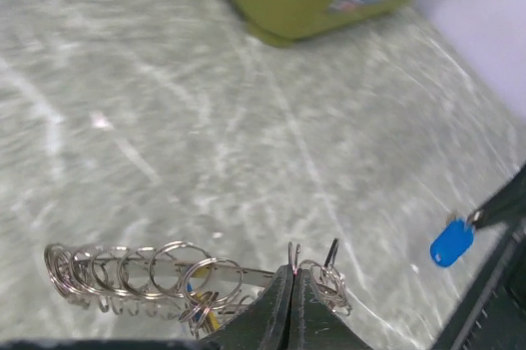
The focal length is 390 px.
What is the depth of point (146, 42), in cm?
44.3
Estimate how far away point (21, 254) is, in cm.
31.9
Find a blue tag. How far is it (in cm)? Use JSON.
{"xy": [451, 243], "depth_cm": 27.4}
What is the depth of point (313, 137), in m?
0.49
